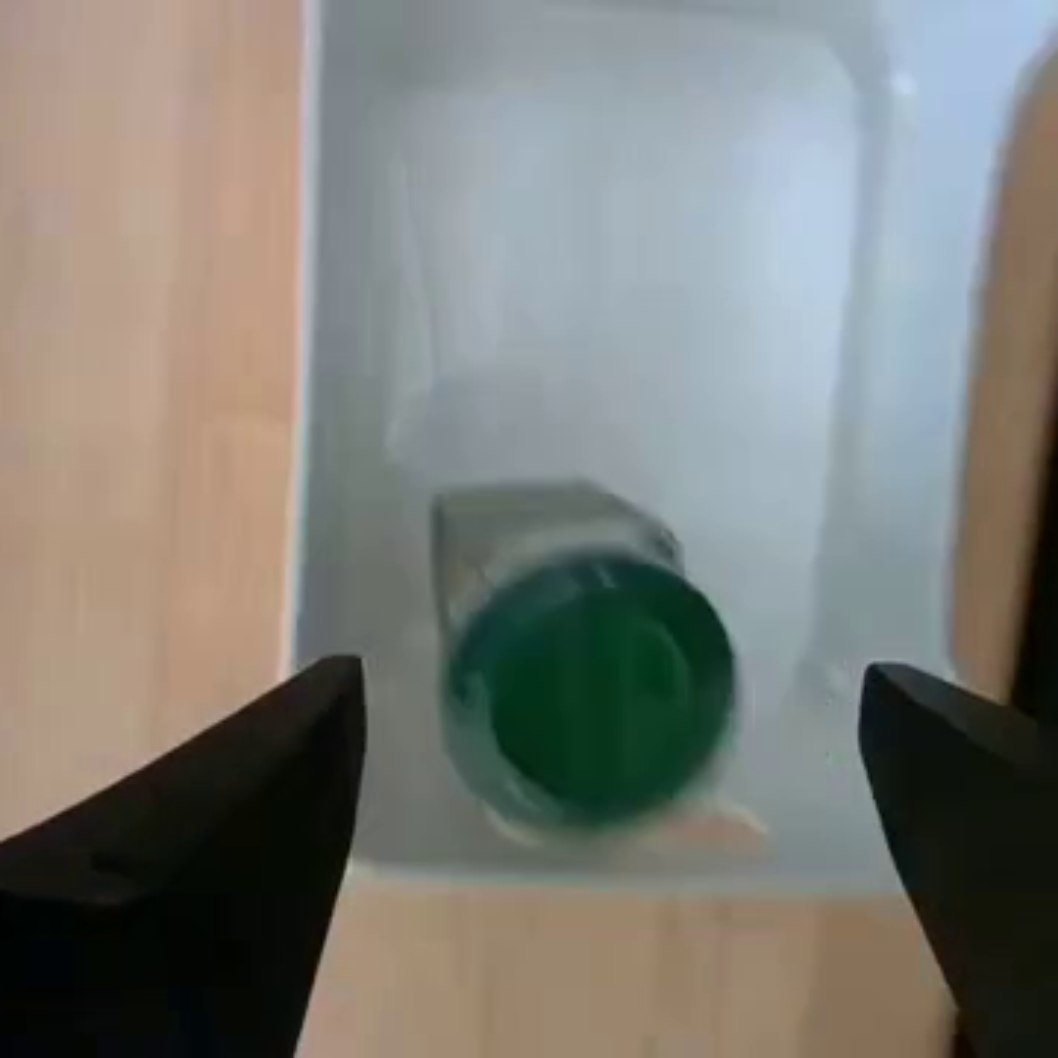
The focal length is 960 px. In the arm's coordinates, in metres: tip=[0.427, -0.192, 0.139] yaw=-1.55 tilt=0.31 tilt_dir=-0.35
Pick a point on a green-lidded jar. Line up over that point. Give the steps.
Green-lidded jar: at (583, 683)
Where the gripper would land: (555, 661)
Offset right in the image ≈ 0.004 m
Offset up in the image ≈ -0.003 m
Image right, in the arm's axes = (cos(yaw), sin(yaw)) = (cos(-1.55), sin(-1.55)) = (0.021, -1.000)
Image up, in the arm's axes = (-sin(yaw), cos(yaw)) = (1.000, 0.021)
Move = offset right × image right + offset up × image up = 0.004 × (0.021, -1.000) + (-0.003) × (1.000, 0.021) = (-0.003, -0.004) m
Goal = tip + move = (0.427, -0.192) + (-0.003, -0.004) = (0.424, -0.196) m
Distance to move = √((-0.003)² + (-0.004)²) = 0.005 m
Lined up to begin with (within 0.02 m)? 0.005 < 0.02, so yes
